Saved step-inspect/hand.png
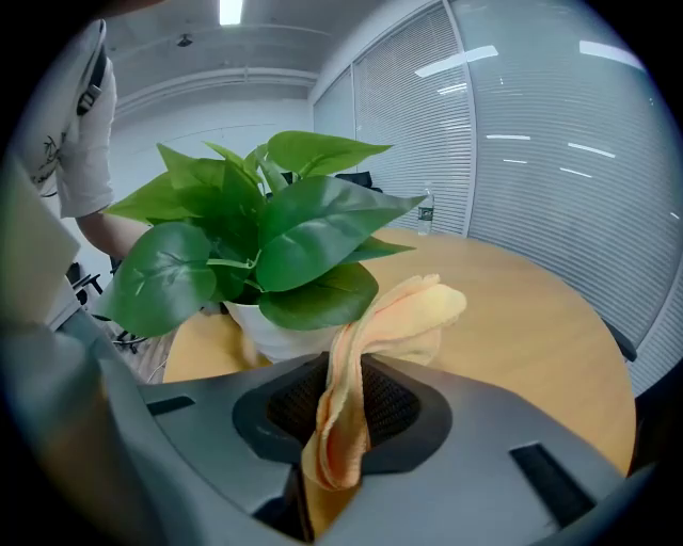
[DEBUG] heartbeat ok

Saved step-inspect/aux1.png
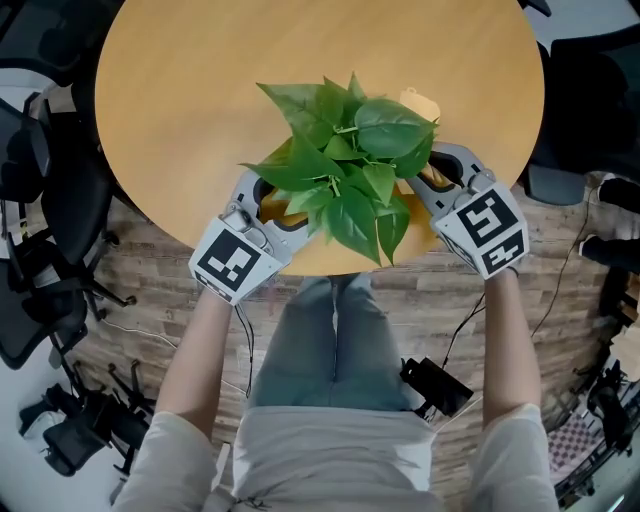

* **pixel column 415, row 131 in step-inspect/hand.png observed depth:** 0.79 meters.
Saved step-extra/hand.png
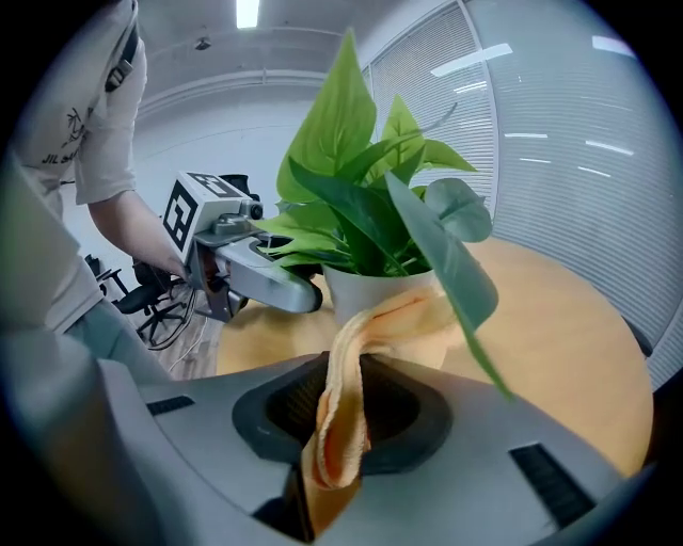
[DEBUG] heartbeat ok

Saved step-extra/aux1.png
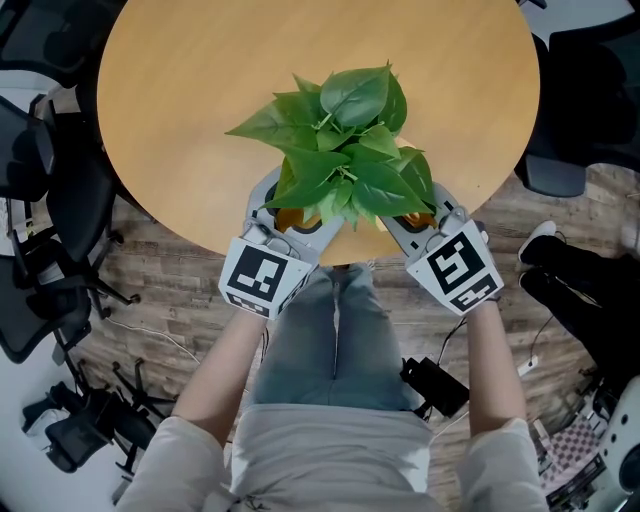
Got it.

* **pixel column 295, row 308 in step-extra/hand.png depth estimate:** 0.12 meters.
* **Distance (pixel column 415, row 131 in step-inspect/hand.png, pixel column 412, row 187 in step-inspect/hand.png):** 0.37 meters.
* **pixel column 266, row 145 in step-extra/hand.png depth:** 1.88 meters.
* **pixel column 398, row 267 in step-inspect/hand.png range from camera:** 0.36 meters.
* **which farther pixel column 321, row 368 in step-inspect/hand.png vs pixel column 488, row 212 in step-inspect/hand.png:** Pixel column 488, row 212 in step-inspect/hand.png.
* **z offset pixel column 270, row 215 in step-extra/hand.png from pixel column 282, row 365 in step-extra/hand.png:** 2.19 meters.
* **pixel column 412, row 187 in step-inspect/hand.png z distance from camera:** 0.96 meters.
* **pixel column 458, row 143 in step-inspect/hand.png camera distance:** 0.61 meters.
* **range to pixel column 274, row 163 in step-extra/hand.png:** 2.01 meters.
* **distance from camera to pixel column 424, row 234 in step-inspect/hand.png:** 0.66 meters.
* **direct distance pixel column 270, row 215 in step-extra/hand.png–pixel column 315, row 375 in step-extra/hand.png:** 2.63 meters.
